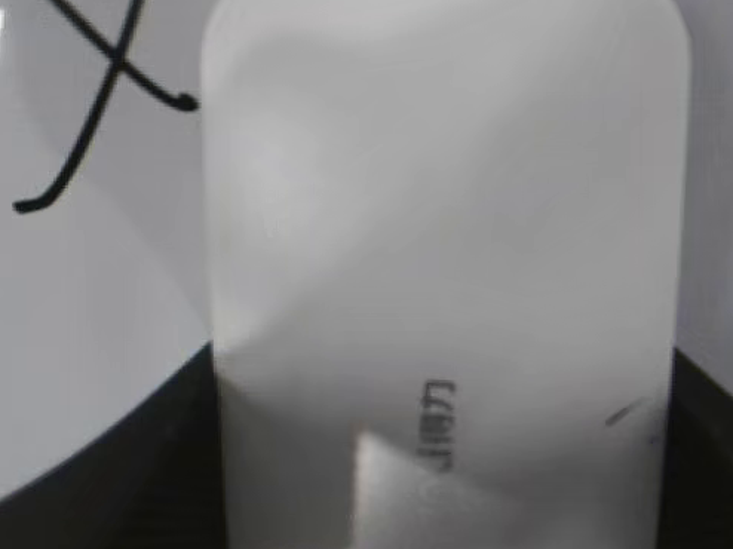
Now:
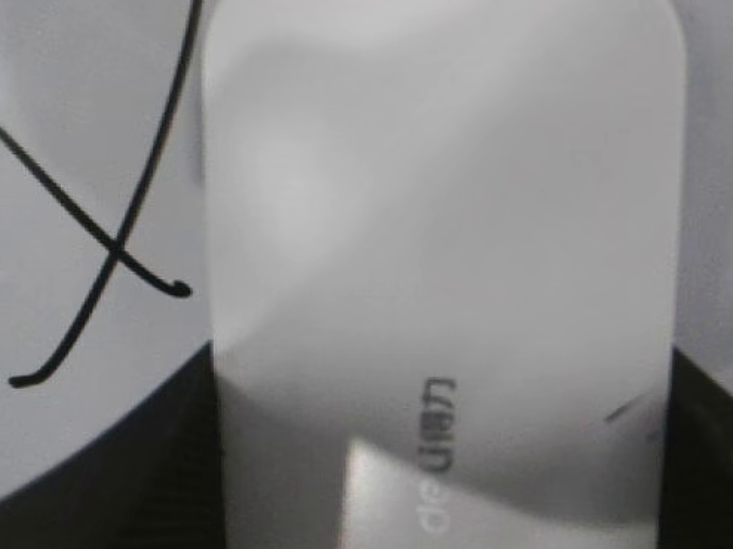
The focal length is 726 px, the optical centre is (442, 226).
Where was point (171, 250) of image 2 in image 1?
[179, 69]
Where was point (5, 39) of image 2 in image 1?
out of view
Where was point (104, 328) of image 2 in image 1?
[111, 158]
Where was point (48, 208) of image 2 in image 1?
[49, 24]
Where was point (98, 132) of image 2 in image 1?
out of view
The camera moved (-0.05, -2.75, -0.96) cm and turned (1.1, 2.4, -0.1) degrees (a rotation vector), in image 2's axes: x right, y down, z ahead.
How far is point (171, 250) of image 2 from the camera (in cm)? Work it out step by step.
Match in image 1: (179, 69)
Lens distortion: small
Without the rotation = (179, 69) rotated by (-1.1, -2.4, 0.1) degrees = (145, 81)
Shift in y = 81 − 250 = -169 px
Pixels from centre = 81 − 226 = -145 px
Depth = (focal length × move down − pixels from centre × move ahead) / shift = (726 × (-2.75) − (-145) × (-0.96)) / (-169) = (-1996.5 − 139.2) / (-169) = -2135.7 / (-169) = 12.6 cm
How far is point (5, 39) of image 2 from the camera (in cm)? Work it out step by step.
Match in image 1: out of view, so can't triangulate
Estimated depth ≈ 12.1 cm
